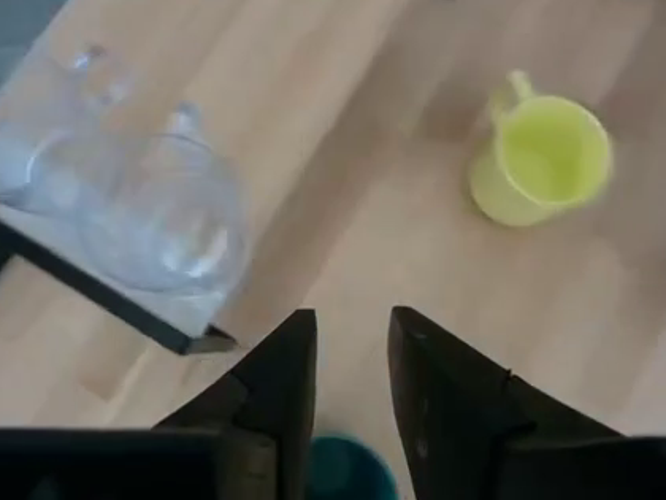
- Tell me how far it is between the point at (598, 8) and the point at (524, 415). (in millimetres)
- 573 mm.
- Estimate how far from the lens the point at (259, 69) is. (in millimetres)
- 325 mm.
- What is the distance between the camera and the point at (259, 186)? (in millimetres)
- 310 mm.
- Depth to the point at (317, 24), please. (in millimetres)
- 332 mm.
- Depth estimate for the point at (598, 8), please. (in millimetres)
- 515 mm.
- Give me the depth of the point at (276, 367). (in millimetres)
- 78 mm.
